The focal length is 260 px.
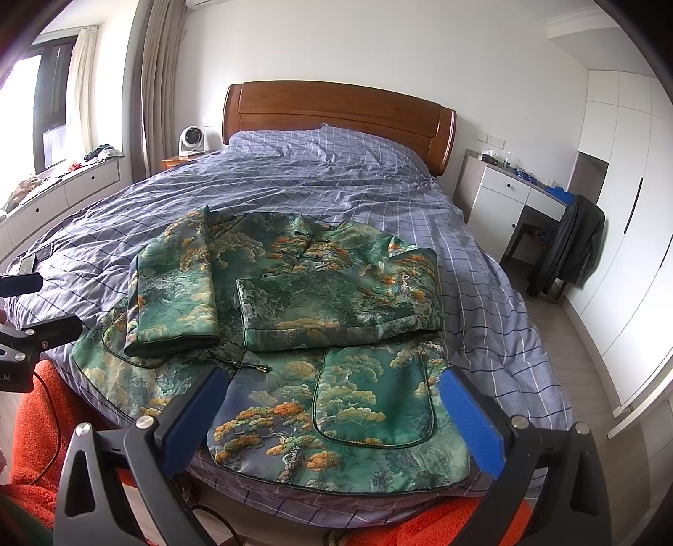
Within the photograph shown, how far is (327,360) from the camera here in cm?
32.2

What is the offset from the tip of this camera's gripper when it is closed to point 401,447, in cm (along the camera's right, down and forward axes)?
(7.2, 12.8, 9.9)

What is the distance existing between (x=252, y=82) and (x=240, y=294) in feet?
6.86

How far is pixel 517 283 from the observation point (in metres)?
1.66

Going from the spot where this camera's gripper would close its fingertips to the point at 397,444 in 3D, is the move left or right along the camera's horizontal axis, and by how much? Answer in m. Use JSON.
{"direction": "right", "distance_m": 0.068}

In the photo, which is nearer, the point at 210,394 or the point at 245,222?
the point at 210,394

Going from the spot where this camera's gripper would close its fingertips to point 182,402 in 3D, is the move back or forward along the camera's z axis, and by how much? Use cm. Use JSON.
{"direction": "back", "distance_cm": 5.0}

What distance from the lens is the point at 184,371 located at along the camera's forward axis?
10.67 inches

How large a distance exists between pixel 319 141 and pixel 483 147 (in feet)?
4.37

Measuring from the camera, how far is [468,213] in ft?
5.22

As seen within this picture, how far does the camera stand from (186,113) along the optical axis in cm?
177.0

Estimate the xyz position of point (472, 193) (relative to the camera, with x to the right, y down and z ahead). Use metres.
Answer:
(0.990, -0.674, 1.527)

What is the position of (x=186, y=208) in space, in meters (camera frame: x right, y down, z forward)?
(-0.448, -0.254, 0.687)

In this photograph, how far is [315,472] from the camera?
20.4cm

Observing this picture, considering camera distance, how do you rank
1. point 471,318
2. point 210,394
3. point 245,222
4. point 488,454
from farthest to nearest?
point 245,222
point 471,318
point 210,394
point 488,454

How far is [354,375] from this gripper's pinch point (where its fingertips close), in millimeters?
185

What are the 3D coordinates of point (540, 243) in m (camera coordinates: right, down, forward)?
(1.598, -0.358, 1.476)

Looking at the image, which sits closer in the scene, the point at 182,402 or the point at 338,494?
the point at 182,402

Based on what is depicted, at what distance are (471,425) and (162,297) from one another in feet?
1.37

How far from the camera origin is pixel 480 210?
151.7cm

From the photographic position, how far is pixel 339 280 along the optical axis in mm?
442

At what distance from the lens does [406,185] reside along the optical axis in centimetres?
127.8

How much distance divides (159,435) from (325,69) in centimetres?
222.8

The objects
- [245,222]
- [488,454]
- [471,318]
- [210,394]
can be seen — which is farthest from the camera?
[245,222]

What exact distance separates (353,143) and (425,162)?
23.76 inches

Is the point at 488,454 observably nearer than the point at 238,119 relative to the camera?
Yes

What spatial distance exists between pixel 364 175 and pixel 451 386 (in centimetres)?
137.7
